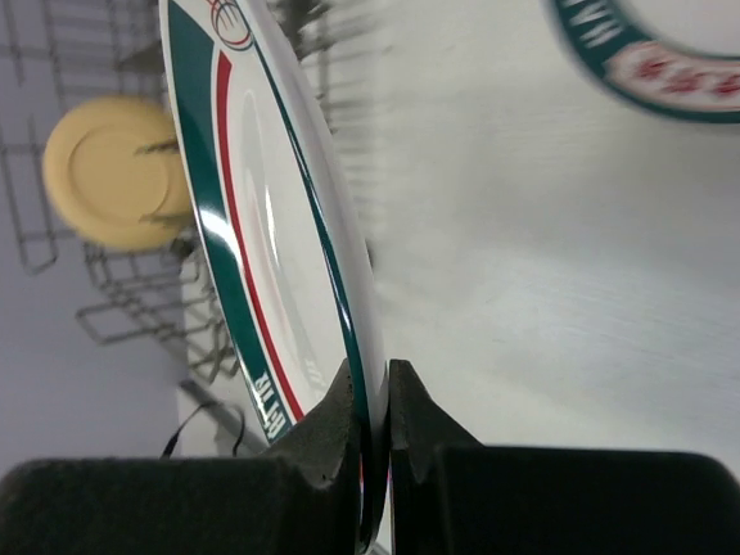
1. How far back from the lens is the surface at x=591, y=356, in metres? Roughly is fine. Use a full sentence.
Along the camera's viewing axis, the surface at x=591, y=356 is 0.31 metres out.
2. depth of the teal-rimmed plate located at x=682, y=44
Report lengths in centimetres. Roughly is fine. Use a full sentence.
The depth of the teal-rimmed plate located at x=682, y=44 is 23 centimetres.
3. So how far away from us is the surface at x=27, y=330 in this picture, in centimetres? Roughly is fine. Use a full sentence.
The camera is separated from the surface at x=27, y=330 by 82 centimetres.
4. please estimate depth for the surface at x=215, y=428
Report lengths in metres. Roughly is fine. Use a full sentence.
Measured from the camera, the surface at x=215, y=428 is 0.85 metres away.
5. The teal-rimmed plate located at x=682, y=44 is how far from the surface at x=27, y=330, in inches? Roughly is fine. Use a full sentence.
The Euclidean distance from the surface at x=27, y=330 to the teal-rimmed plate located at x=682, y=44 measures 37 inches.
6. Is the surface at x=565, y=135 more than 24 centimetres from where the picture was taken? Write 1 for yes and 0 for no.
1
